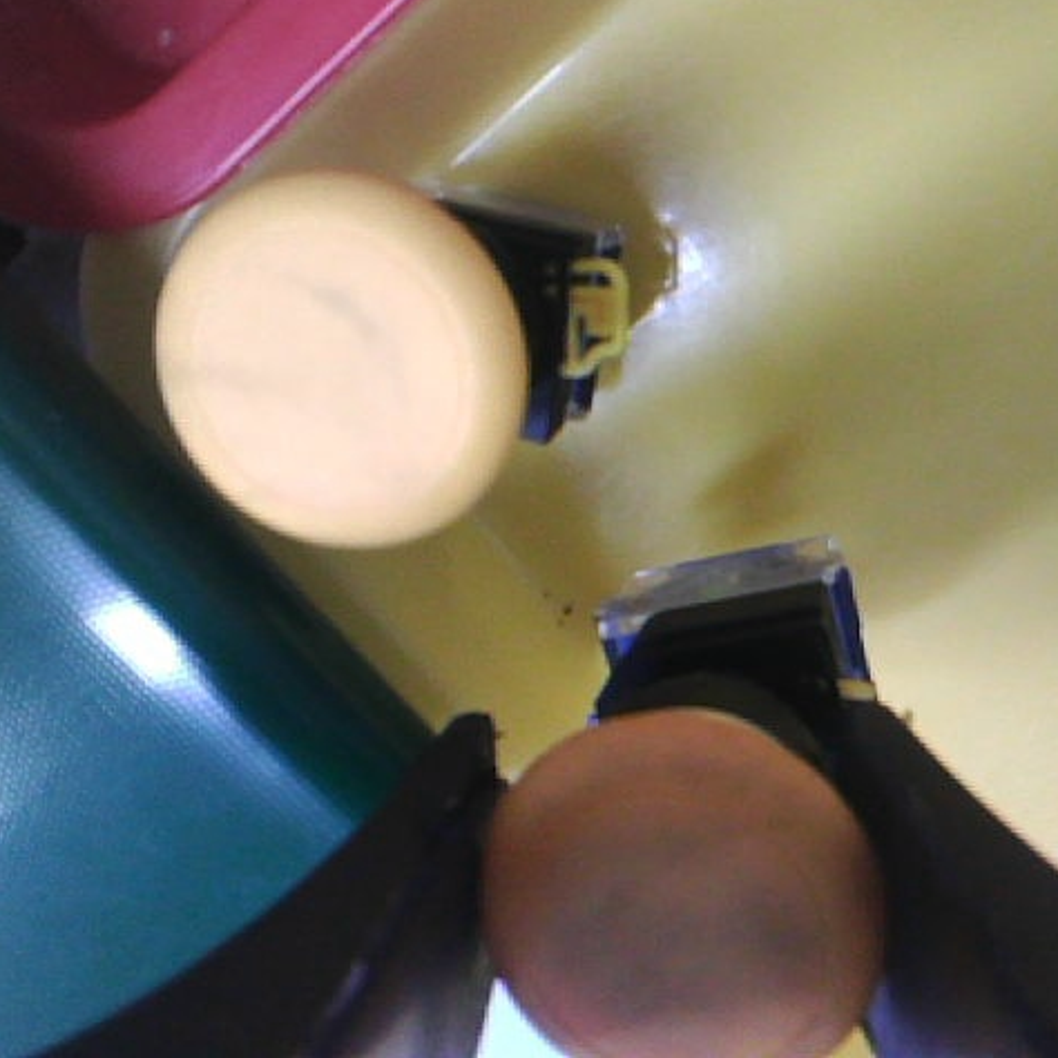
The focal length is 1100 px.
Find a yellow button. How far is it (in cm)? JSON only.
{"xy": [342, 356], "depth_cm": 11.3}
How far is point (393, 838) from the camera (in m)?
0.087
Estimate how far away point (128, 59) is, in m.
0.179
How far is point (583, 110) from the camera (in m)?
0.177
